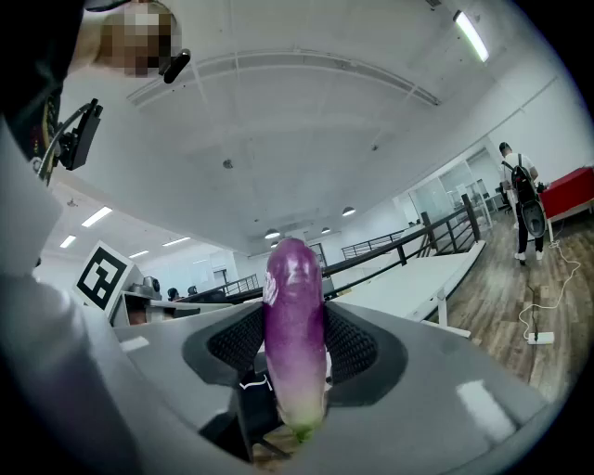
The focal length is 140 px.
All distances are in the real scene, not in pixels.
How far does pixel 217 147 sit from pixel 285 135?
1.262 metres

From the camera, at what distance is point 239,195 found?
328.1 cm

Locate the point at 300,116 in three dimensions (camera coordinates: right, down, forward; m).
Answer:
(0.046, -2.153, 2.074)

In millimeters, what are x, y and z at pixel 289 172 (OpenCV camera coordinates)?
(-209, -1562, 3248)

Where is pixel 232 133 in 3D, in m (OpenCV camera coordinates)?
(-1.088, -1.719, 1.910)

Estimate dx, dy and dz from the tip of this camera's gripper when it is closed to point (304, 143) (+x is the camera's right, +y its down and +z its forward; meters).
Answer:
(0.159, -2.011, 2.540)

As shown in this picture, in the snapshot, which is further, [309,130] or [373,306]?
[309,130]

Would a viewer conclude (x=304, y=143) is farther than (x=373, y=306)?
Yes

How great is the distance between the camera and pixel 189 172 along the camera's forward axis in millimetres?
2110

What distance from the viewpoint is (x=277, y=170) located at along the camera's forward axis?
306.4cm

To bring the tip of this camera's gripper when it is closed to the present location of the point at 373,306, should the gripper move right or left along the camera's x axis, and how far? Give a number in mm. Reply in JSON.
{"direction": "right", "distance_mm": 456}

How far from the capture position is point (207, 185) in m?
2.562

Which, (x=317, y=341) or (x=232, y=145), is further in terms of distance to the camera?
(x=232, y=145)

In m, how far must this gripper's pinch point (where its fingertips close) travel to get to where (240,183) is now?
3.388

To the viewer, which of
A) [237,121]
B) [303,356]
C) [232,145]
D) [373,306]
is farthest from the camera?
[232,145]

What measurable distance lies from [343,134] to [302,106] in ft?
4.062

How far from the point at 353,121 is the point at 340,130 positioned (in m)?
0.346

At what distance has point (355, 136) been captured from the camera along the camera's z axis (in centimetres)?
281.0

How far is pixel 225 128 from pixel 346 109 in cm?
227.2

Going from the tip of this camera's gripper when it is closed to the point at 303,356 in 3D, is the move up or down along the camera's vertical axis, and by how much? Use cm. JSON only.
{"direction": "down", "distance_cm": 3.2}

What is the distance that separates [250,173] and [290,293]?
3.259 meters

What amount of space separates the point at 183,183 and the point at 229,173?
0.958 m

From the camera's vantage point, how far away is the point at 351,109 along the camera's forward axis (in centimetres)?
214.4

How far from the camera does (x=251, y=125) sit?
1.934 metres

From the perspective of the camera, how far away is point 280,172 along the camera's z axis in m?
3.161

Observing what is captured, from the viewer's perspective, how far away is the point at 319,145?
2801mm

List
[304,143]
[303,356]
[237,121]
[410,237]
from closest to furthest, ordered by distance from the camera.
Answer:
[303,356] < [410,237] < [237,121] < [304,143]
